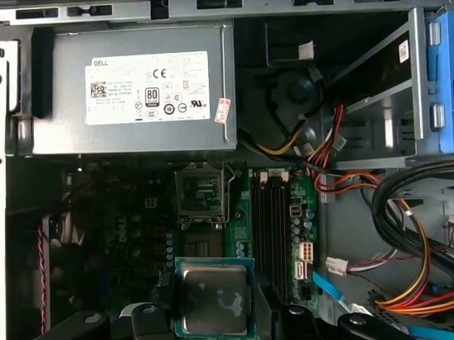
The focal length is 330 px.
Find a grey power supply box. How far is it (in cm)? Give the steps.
Position in the image: (139, 88)
Opposite edges: (52, 89), (233, 86)
Size in the image = sqrt((233 - 52)^2 + (89 - 86)^2) = 181 px
Actual size: about 11.4 cm
Depth = focal length * actual size / size in the image = 330 * 11.4 / 181 = 20.8 cm
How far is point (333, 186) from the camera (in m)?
0.32
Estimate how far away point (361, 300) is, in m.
0.33
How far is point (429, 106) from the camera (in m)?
0.19
